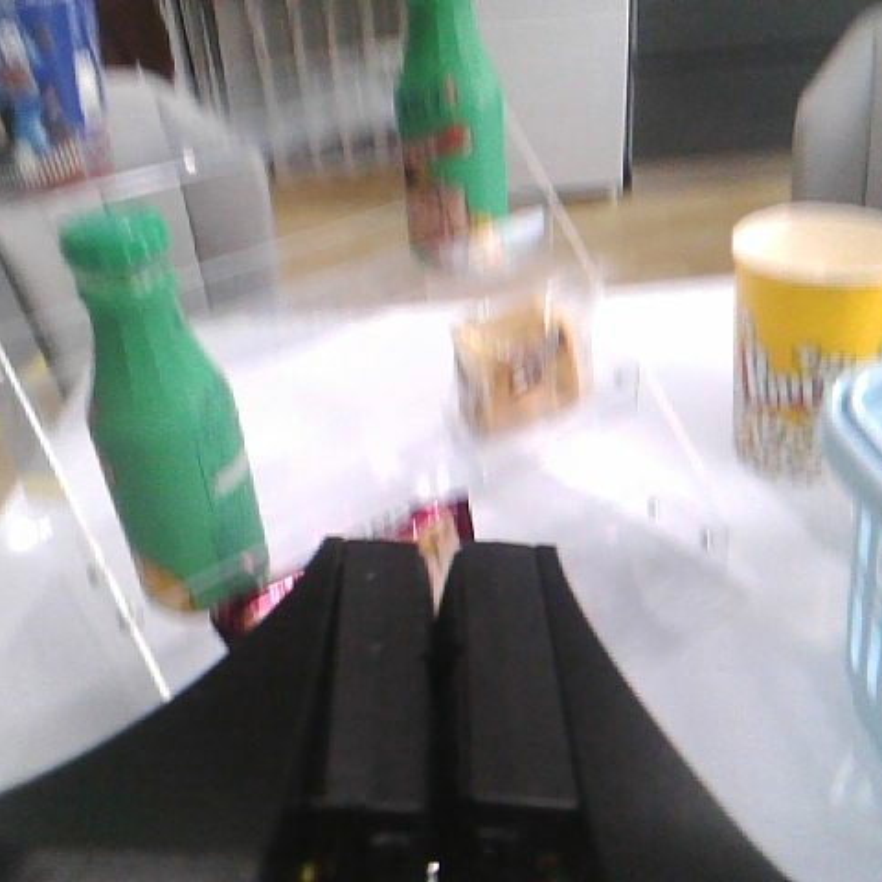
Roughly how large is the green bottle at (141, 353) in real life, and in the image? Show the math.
Actual span ≈ 18.9 cm
Opposite edges: (97, 213), (220, 598)
Span in pixels = sqrt((220 - 97)^2 + (598 - 213)^2) = 404 px
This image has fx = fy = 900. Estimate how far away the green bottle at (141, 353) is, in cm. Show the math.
Distance = focal length * actual span / span in pixels = 900 * 18.9 / 404 = 42.1 cm
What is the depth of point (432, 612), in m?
0.100
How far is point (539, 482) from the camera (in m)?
0.695
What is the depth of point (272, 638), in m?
0.089
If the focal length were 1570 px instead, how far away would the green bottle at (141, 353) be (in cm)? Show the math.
Distance = focal length * actual span / span in pixels = 1570 * 18.9 / 404 = 73.4 cm
